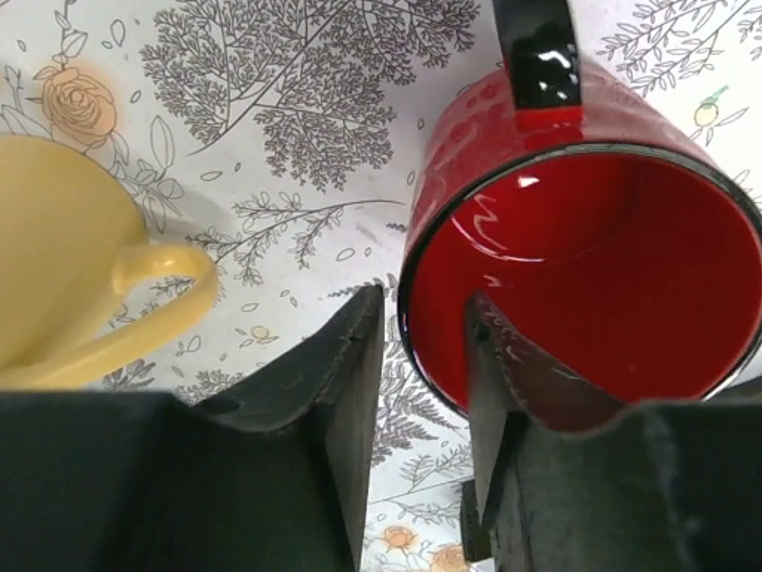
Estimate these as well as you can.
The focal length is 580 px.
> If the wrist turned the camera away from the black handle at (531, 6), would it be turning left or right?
left
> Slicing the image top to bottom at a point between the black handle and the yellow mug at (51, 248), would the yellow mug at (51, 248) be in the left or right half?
left
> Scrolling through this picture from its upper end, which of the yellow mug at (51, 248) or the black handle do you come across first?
the black handle
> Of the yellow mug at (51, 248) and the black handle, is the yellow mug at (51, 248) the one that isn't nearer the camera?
yes
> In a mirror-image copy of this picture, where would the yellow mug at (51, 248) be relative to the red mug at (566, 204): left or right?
right
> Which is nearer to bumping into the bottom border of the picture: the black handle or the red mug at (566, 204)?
the red mug
